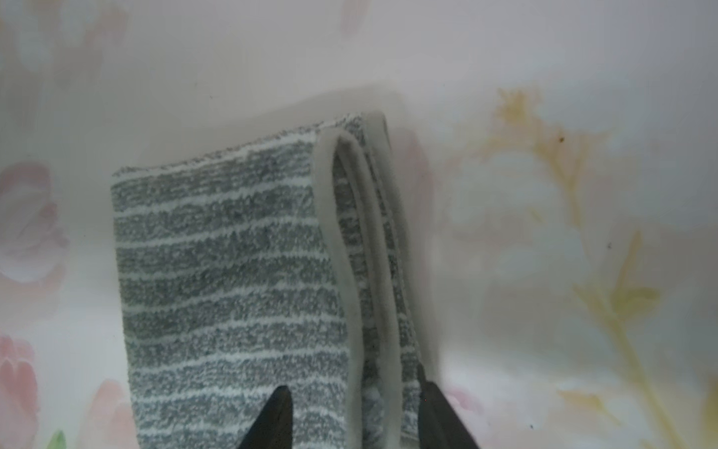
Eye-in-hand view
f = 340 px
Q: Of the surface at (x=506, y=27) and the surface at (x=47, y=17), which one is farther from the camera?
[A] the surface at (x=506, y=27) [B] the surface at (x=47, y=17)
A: B
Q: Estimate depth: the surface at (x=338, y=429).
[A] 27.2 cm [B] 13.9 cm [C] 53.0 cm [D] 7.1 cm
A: B
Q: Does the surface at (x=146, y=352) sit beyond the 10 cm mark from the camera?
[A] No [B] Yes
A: B
